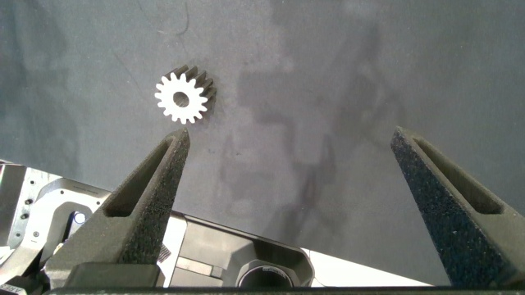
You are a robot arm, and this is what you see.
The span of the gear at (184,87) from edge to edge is 4.8 cm.
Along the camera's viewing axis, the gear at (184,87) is 23.9 cm out.
